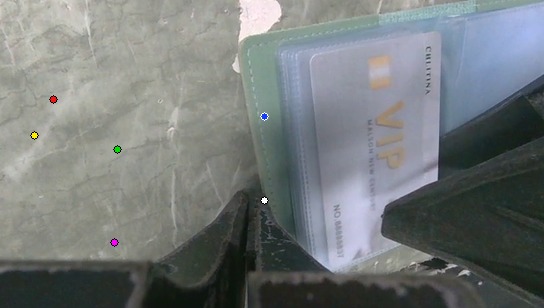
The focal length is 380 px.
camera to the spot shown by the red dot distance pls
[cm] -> 12.0
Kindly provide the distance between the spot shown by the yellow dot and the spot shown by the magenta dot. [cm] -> 4.7
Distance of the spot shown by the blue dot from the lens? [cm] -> 14.2
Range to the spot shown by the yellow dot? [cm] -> 12.1
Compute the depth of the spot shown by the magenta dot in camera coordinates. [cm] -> 14.0
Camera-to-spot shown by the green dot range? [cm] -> 13.1
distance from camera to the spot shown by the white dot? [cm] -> 13.1
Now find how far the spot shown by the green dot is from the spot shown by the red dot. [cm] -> 2.5
